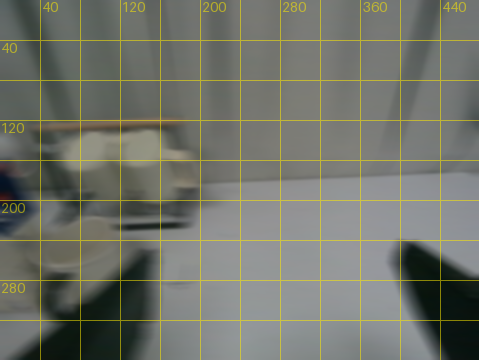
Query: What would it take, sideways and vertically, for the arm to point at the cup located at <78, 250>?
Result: left by 233 mm and down by 218 mm
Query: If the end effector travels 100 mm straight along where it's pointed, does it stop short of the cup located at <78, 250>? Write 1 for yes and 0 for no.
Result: 1
